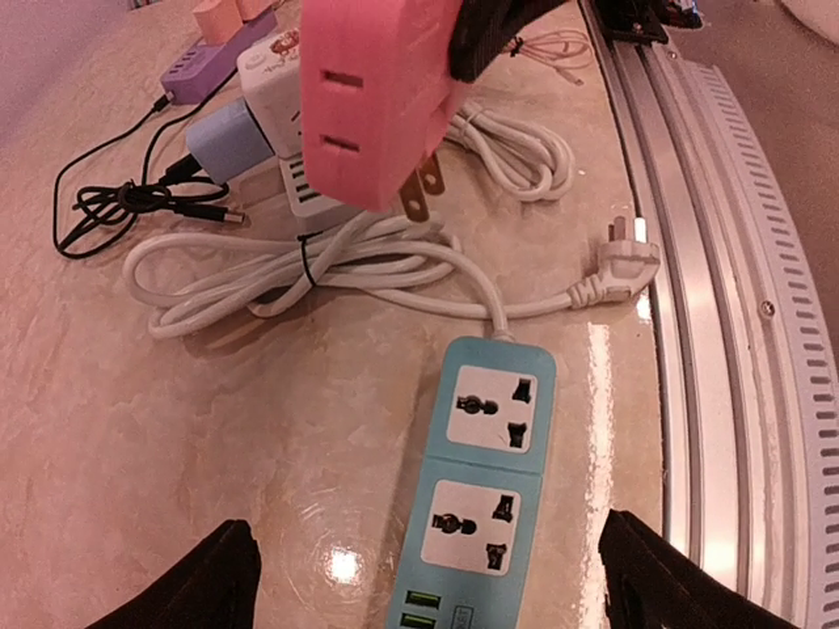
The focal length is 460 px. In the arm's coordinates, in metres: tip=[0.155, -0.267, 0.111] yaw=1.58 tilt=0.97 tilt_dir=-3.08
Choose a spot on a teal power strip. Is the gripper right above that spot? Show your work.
Teal power strip: at (464, 560)
Spot straight below the gripper: (441, 547)
Gap right in the image ≈ 0.009 m
Gap up in the image ≈ -0.005 m
Image right, in the arm's axes = (cos(yaw), sin(yaw)) = (cos(1.58), sin(1.58)) = (-0.009, 1.000)
Image up, in the arm's axes = (-sin(yaw), cos(yaw)) = (-1.000, -0.009)
Move = gap right * image right + gap up * image up = 0.009 * (-0.009, 1.000) + (-0.005) * (-1.000, -0.009) = (0.005, 0.009) m
Goal = tip + move = (0.155, -0.267) + (0.005, 0.009) = (0.160, -0.258) m
Length of the move = sqrt(0.005^2 + 0.009^2) = 0.010 m
Lined up (within 0.02 m)? 0.010 < 0.02, so yes
